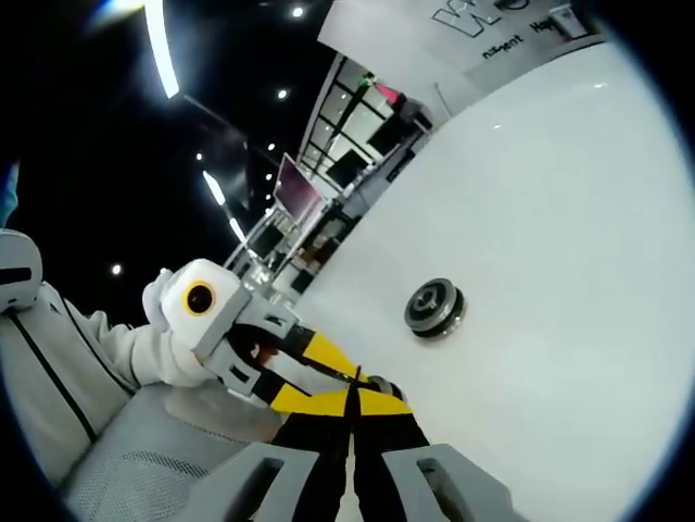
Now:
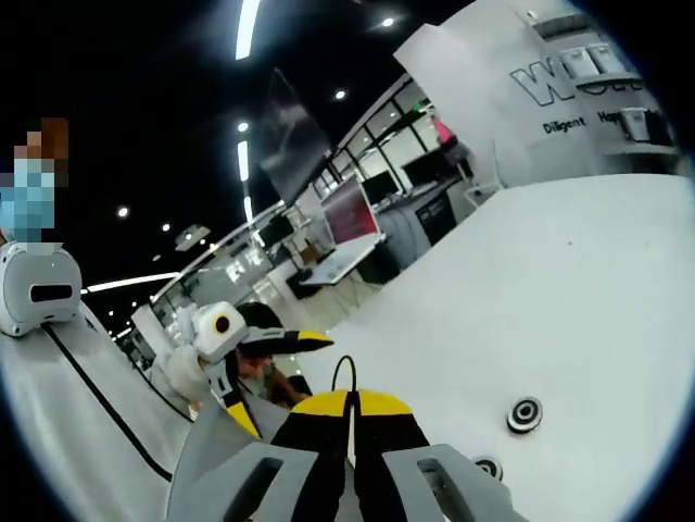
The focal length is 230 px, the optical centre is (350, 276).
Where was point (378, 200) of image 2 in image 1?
[351, 180]
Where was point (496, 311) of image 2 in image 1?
[421, 216]
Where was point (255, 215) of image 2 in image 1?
[247, 234]
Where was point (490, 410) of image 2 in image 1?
[401, 318]
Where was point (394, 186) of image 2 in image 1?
[363, 161]
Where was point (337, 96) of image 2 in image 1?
[279, 96]
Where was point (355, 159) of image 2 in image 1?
[323, 150]
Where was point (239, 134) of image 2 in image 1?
[199, 164]
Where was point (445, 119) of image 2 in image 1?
[388, 81]
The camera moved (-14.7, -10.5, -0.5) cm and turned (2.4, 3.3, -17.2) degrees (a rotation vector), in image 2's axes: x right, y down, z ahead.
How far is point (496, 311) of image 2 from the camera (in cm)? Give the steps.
Same point in image 1: (421, 216)
Lens distortion: too large to triangulate
Estimated depth ≈ 33.9 cm
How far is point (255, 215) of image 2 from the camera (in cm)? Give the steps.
Same point in image 1: (247, 234)
Lens distortion: too large to triangulate
Estimated depth ≈ 526.6 cm
